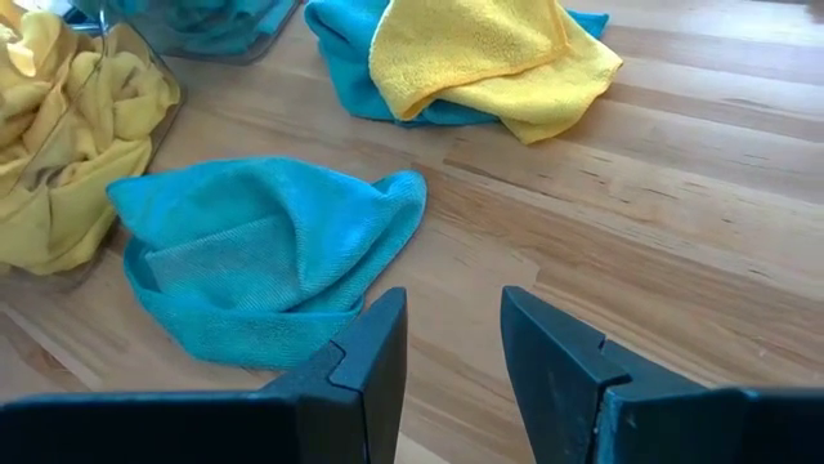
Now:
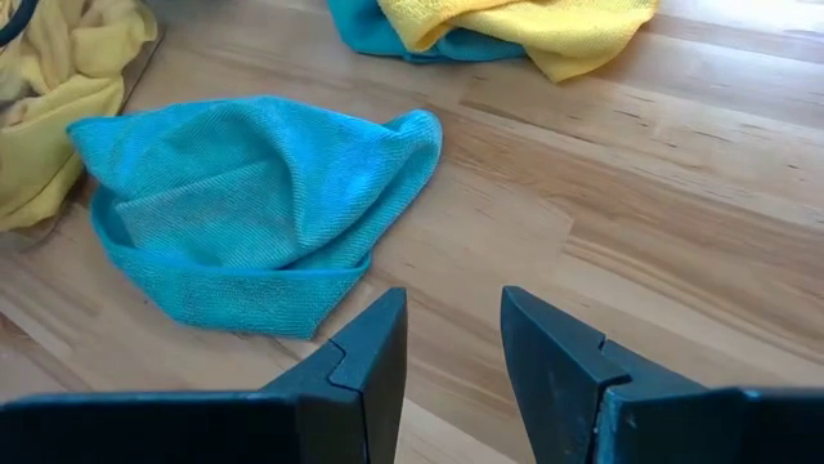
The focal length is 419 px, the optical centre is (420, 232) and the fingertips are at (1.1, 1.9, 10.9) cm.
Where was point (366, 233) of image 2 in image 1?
[359, 280]
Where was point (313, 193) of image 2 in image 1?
[314, 245]
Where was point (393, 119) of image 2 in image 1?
[384, 178]
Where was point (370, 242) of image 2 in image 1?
[362, 288]
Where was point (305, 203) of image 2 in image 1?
[307, 253]
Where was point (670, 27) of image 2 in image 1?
[626, 95]
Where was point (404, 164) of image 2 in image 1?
[392, 219]
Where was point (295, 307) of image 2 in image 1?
[297, 345]
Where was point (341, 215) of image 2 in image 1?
[338, 265]
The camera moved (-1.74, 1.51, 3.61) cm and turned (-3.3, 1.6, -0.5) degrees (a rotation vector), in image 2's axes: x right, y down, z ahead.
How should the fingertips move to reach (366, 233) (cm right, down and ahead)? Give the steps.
Same point in image 1: (359, 280)
Lens distortion: small
With the camera's turn undone = (359, 280) rotated by (3.3, -1.6, 0.5) degrees = (347, 255)
Shift in y = 255 - 233 = 22 px
Pixels from centre = 255 - 232 = 23 px
Depth = (focal length * move down - pixels from centre * move ahead) / shift = (419 * 1.51 - 23 * 3.61) / 22 = (632.69 - 83.03) / 22 = 549.66 / 22 = 25.0 cm
Right of the camera = (x - centre x) * depth / focal length = (366 - 420) * 25.0 / 419 = -3.2 cm
Down from the camera = (y - centre y) * depth / focal length = (233 - 232) * 25.0 / 419 = 0.1 cm
From the fingertips = (right, down, depth) - fingertips = (-3.2, 0.1, 25.0) - (1.1, 1.9, 10.9) = (-4.3, -1.8, 14.1) cm
Is that point where the fingertips would close? no
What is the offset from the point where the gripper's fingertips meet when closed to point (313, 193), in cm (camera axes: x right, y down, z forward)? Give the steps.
Same point in image 1: (314, 245)
Lens distortion: small
With the camera's turn undone = (314, 245) rotated by (3.3, -1.6, 0.5) degrees = (301, 220)
Shift in y = 220 - 193 = 27 px
Pixels from centre = 220 - 232 = -12 px
Depth = (focal length * move down - pixels from centre * move ahead) / shift = (419 * 1.51 - (-12) * 3.61) / 27 = (632.69 - (-43.32)) / 27 = 676.01 / 27 = 25.0 cm
Right of the camera = (x - centre x) * depth / focal length = (313 - 420) * 25.0 / 419 = -6.4 cm
Down from the camera = (y - centre y) * depth / focal length = (193 - 232) * 25.0 / 419 = -2.3 cm
From the fingertips = (right, down, depth) - fingertips = (-6.4, -2.3, 25.0) - (1.1, 1.9, 10.9) = (-7.5, -4.2, 14.1) cm
Is that point where the fingertips would close? no
